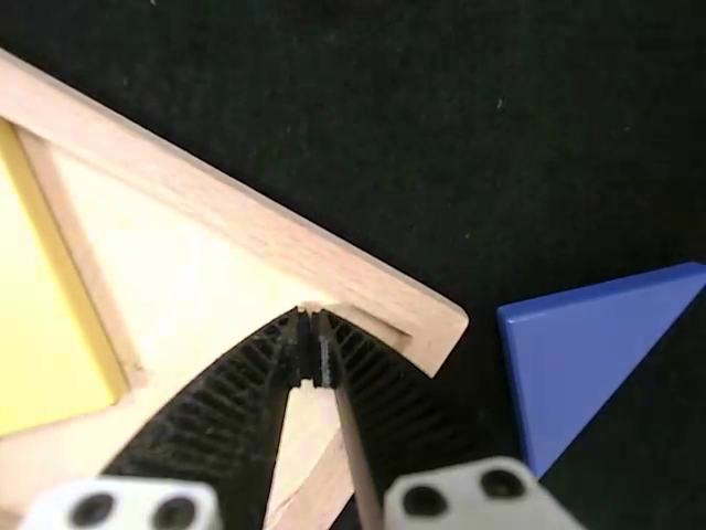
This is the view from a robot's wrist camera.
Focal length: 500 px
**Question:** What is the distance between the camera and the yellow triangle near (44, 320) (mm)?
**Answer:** 111 millimeters

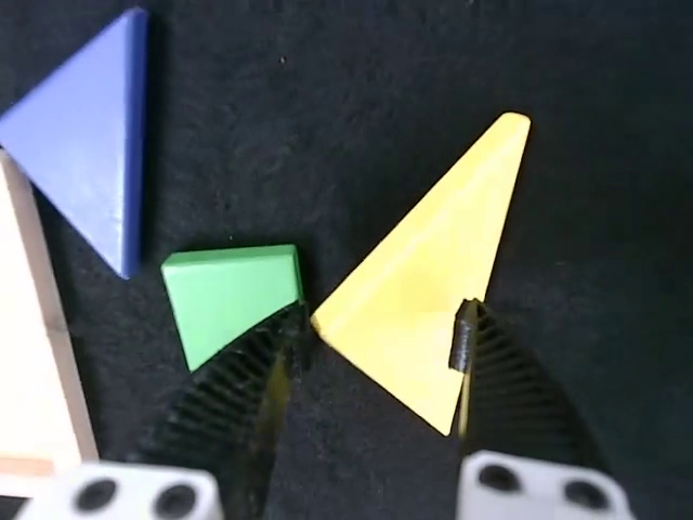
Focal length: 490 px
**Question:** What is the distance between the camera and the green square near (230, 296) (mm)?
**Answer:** 127 millimeters

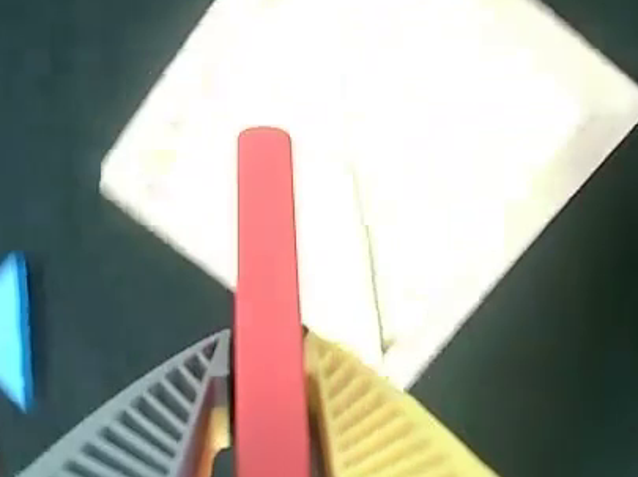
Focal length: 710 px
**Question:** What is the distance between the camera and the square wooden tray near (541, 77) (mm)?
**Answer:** 220 millimeters

